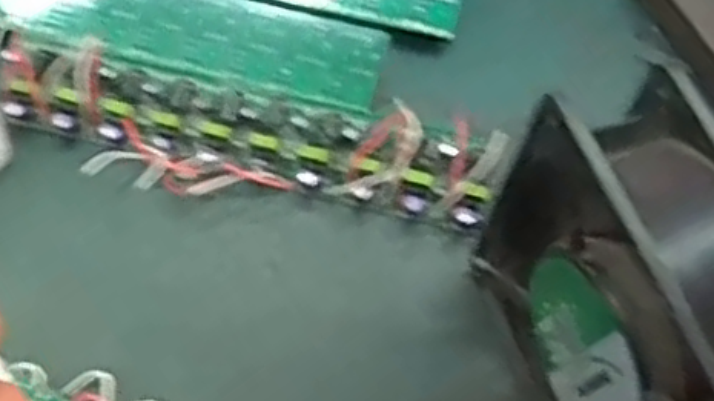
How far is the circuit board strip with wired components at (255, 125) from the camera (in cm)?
38.9
